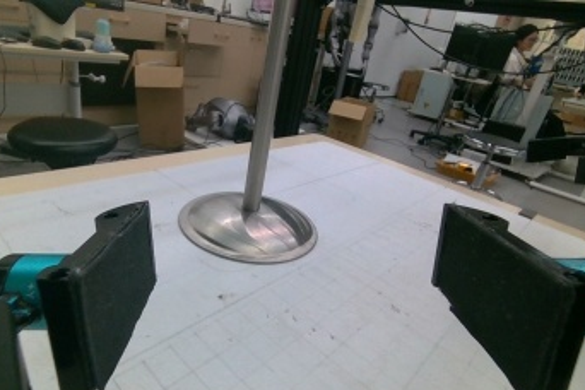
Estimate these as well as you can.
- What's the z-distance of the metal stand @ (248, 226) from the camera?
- Roughly 0.383 metres
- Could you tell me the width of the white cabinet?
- Roughly 0.293 metres
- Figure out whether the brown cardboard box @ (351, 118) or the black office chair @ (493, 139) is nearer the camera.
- The black office chair
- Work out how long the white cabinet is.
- Roughly 0.484 metres
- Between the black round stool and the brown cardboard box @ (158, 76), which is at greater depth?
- The brown cardboard box
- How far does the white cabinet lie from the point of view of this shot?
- Roughly 3.872 metres
